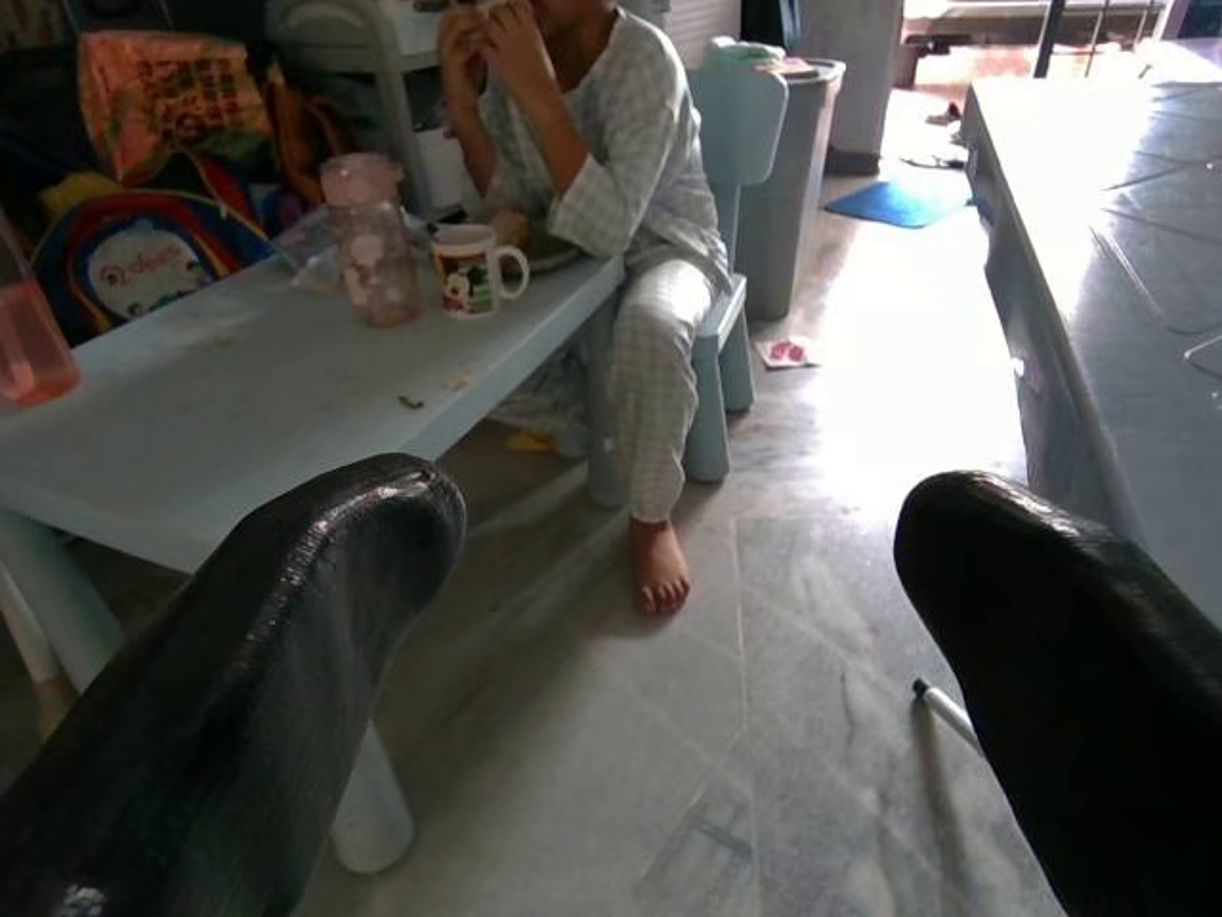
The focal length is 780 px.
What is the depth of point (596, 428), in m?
1.282
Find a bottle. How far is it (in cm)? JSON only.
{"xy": [363, 180], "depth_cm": 86.8}
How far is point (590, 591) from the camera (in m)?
1.236
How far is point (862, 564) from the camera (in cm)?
125.6
